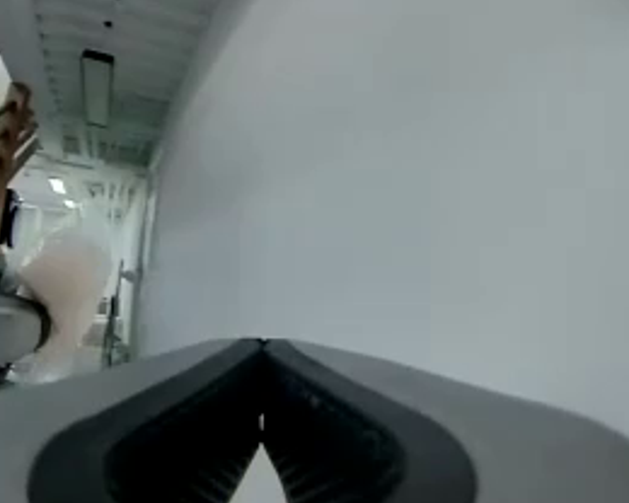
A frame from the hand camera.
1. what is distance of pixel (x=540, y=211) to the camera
About 0.322 metres.
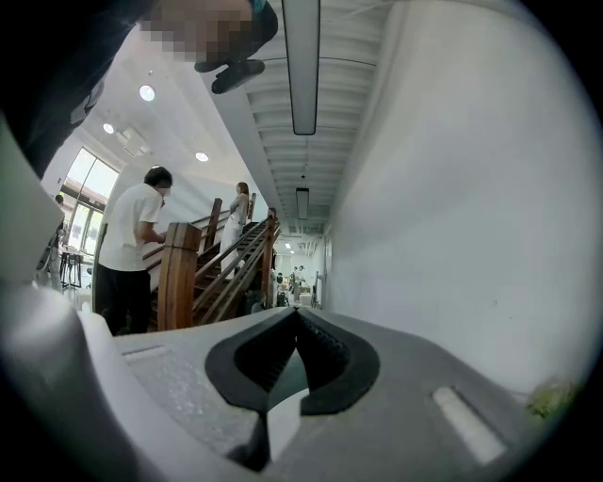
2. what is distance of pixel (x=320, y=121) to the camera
About 1.245 metres.
